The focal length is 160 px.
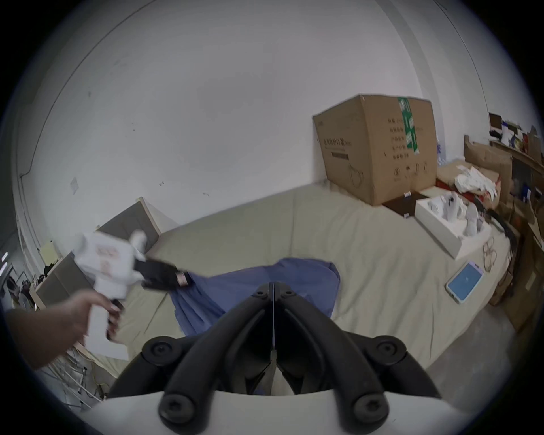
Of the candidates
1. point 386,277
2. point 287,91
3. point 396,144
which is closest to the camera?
point 386,277

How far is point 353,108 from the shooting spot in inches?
20.43

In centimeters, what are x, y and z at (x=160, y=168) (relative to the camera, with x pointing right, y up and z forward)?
(-88.1, 38.5, 103.4)

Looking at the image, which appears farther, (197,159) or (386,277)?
(197,159)

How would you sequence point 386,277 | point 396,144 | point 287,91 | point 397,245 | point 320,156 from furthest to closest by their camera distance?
point 320,156, point 287,91, point 396,144, point 397,245, point 386,277

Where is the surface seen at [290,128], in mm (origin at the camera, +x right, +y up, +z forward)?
(133, 630, 1017)

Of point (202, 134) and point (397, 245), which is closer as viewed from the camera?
point (397, 245)

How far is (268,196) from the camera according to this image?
1.179m

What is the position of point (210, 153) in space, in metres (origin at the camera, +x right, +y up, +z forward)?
(-0.439, 0.461, 1.040)

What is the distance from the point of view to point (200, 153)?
103.2 centimetres

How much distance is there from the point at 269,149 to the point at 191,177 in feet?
2.037

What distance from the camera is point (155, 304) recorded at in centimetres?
45.4

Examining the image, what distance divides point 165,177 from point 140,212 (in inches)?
14.31

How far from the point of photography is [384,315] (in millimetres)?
249

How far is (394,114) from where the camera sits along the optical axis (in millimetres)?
460

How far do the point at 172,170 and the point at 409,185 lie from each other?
154.0 cm

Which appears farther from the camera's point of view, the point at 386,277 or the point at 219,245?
the point at 219,245

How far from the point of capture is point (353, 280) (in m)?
0.363

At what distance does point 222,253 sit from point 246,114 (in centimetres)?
90.8

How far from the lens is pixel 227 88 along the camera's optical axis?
85.3cm

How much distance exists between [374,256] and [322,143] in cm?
88.5

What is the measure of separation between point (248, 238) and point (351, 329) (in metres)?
0.549

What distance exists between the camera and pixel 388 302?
0.270m
